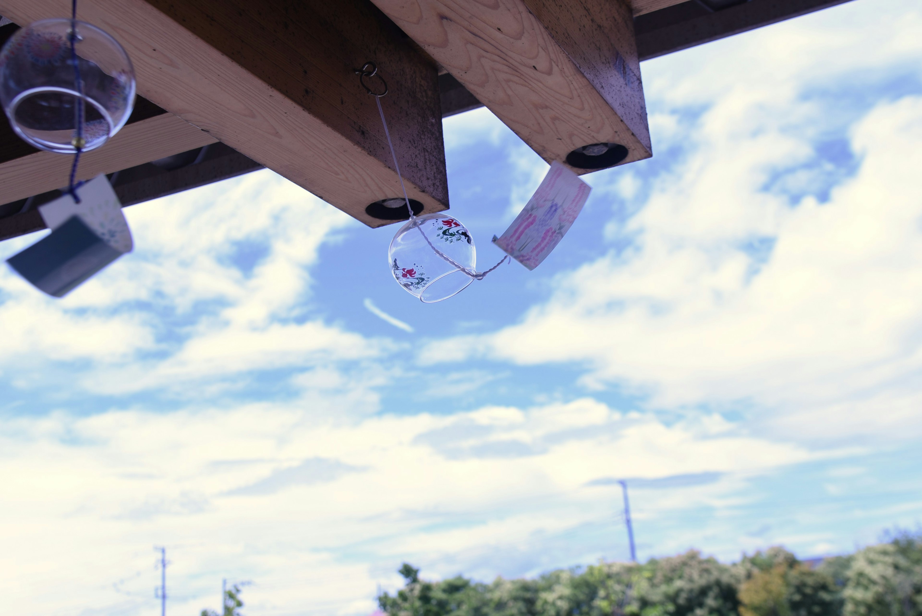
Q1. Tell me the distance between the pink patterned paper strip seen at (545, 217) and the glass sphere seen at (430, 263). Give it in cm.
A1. approx. 10.5 cm

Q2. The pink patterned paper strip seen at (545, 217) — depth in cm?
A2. approx. 78.9 cm

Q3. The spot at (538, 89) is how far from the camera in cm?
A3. approx. 77.4 cm

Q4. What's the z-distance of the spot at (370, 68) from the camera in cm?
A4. approx. 82.1 cm

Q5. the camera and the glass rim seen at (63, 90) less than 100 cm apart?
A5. yes

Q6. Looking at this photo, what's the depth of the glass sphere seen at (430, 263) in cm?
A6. approx. 83.2 cm

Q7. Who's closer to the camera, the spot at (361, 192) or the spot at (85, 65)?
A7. the spot at (85, 65)

